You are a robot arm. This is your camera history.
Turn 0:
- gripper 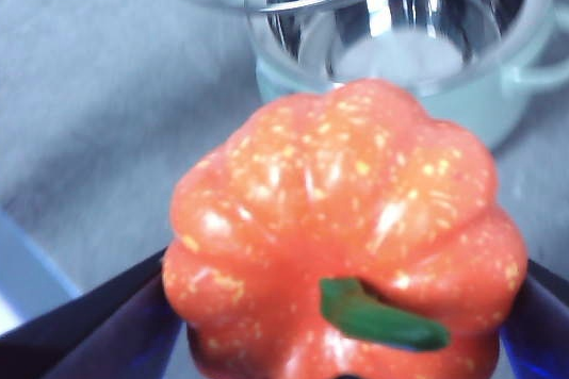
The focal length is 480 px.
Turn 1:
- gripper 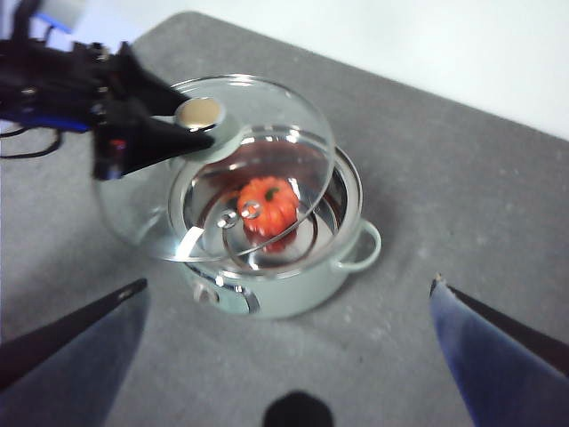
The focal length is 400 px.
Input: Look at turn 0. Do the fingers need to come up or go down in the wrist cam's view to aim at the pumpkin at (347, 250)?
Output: up
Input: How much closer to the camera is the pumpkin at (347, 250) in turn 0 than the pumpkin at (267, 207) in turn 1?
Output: 42.3 cm
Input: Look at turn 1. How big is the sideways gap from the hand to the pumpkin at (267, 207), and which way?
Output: 3.0 cm left
